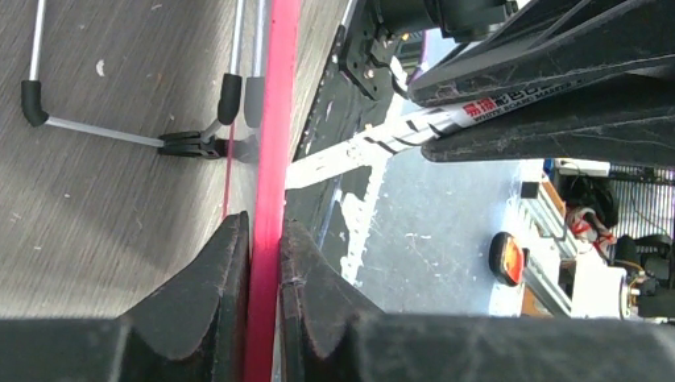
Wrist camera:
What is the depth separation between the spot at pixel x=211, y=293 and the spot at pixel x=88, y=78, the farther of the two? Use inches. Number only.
9.6
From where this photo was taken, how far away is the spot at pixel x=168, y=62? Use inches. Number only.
15.1
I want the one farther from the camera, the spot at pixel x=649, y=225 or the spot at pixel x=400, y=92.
spot at pixel x=649, y=225
